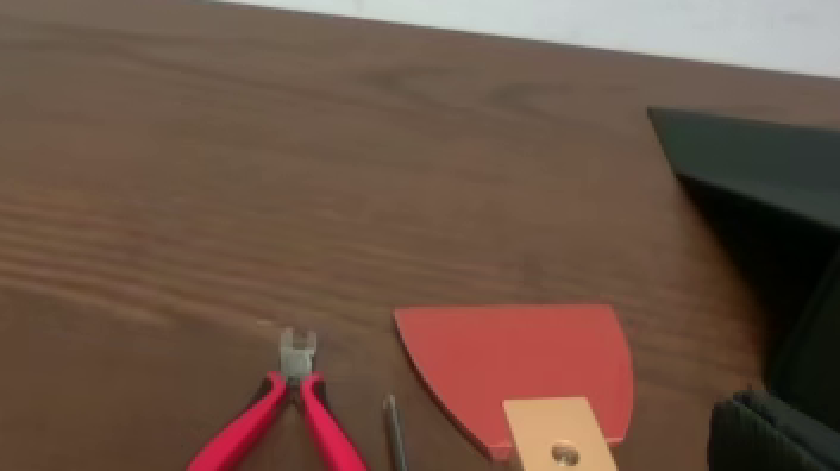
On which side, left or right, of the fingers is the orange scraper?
My answer: right.
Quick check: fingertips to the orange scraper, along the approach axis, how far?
That'd be 0.165 meters.
